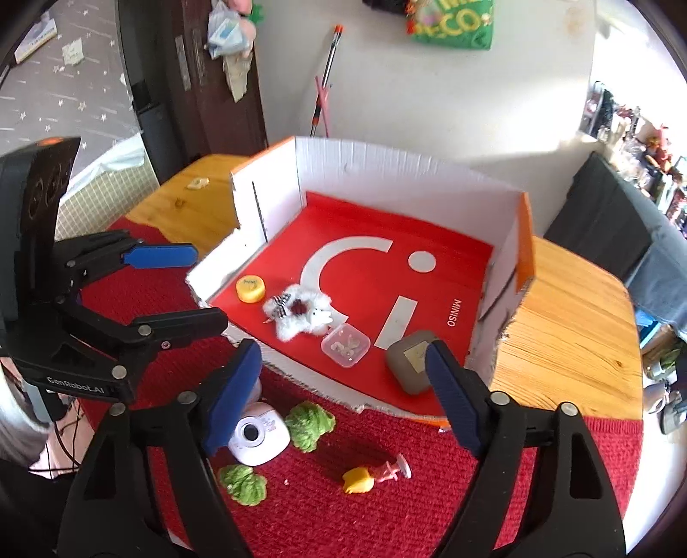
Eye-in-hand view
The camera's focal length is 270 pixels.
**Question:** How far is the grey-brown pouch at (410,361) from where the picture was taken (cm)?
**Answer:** About 20.3 cm from the camera.

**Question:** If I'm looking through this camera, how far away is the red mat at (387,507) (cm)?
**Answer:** Estimated at 15.2 cm.

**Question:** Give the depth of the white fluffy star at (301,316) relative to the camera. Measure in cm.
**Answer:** Depth: 23.6 cm.

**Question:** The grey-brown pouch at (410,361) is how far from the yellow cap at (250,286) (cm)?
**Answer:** Somewhere around 16.6 cm.

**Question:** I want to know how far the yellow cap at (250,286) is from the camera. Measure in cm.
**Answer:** Depth: 25.4 cm.

